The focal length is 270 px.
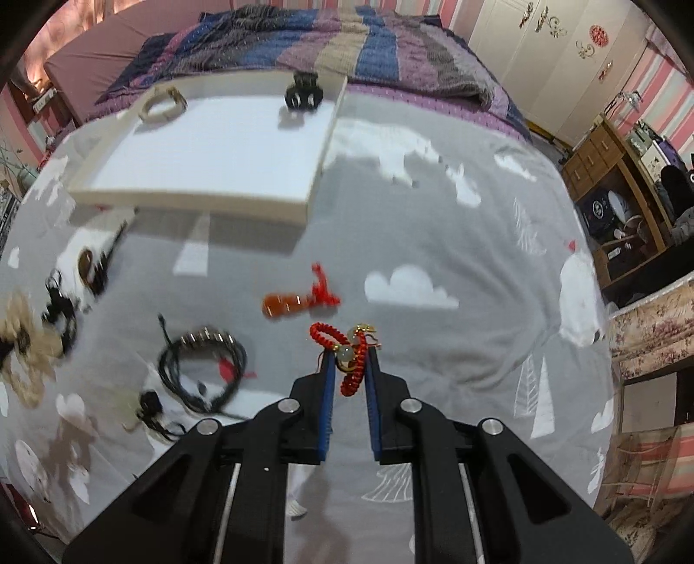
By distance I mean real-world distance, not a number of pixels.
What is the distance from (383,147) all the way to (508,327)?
22.9 cm

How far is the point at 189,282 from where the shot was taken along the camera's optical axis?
19.3 centimetres

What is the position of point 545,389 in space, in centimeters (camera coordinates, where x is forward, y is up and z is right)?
(19.5, -10.3, 19.5)

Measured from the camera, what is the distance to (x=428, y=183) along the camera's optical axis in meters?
0.26

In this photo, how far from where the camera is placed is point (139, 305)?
17.9 cm

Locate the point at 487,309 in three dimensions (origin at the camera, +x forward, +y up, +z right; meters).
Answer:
(0.216, -0.022, 0.125)

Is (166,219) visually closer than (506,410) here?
No

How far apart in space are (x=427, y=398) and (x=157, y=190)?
286mm

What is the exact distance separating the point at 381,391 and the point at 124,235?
277mm

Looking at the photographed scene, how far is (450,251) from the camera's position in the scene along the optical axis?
0.23m

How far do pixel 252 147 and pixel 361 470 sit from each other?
32.0cm

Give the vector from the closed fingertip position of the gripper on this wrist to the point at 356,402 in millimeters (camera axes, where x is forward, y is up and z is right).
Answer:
(49, -47, 5)

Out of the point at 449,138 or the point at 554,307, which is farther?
the point at 449,138

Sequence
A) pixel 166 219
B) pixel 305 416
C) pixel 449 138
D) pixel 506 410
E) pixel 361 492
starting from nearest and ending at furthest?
pixel 305 416, pixel 361 492, pixel 506 410, pixel 166 219, pixel 449 138

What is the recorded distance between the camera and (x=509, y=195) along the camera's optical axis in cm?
27.3

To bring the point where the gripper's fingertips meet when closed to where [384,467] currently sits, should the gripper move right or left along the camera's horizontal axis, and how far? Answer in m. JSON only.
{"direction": "right", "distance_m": 0.026}

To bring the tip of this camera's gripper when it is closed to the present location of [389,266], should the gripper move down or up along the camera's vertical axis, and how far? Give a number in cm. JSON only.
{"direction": "up", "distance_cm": 5.2}

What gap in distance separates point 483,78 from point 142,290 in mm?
1287

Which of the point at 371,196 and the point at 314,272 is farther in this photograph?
the point at 371,196

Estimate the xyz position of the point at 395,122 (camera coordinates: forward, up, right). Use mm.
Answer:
(294, 208, 62)

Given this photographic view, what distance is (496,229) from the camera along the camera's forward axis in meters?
0.25

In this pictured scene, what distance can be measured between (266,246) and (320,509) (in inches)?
8.41

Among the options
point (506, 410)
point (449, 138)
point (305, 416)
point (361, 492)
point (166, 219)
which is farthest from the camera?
point (449, 138)

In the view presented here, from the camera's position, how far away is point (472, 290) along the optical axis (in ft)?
0.72

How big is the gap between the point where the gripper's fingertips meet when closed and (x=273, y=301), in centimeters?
8.9

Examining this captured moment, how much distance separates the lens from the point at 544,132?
1760 millimetres

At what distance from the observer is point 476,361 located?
0.20 metres
